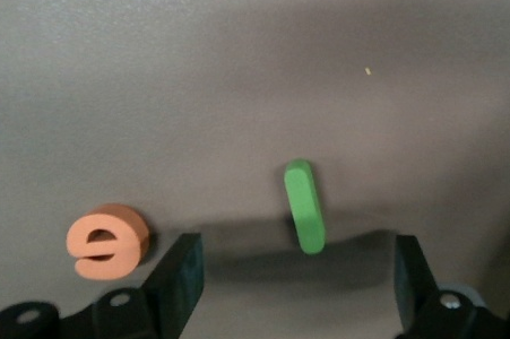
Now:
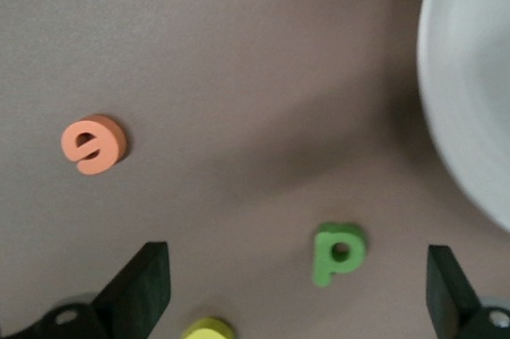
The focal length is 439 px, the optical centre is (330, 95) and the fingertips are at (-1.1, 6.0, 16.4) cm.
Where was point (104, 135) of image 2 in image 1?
[126, 236]
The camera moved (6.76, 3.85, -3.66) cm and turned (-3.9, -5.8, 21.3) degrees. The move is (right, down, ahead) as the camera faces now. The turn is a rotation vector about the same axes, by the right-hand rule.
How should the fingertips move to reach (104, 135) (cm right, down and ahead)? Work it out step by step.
Match in image 1: (126, 236)
Lens distortion: small
Corrected for the turn = (126, 236) rotated by (3.9, 5.8, -21.3) degrees = (236, 253)
Parallax in x = 236 - 104 = 132 px
Pixels from centre = 236 - 330 = -94 px
Depth = (focal length * move right - pixels from centre * move ahead) / parallax = (439 * 6.76 - (-94) * (-3.66)) / 132 = (2967.64 - 344.04) / 132 = 2623.6 / 132 = 19.9 cm
Right of the camera = (x - centre x) * depth / focal length = (104 - 330) * 19.9 / 439 = -10.2 cm
Down from the camera = (y - centre y) * depth / focal length = (135 - 95) * 19.9 / 439 = 1.8 cm
From the fingertips = (right, down, depth) - fingertips = (-10.2, 1.8, 19.9) - (-1.1, 6.0, 16.4) = (-9.1, -4.2, 3.5) cm
Between the fingers? no
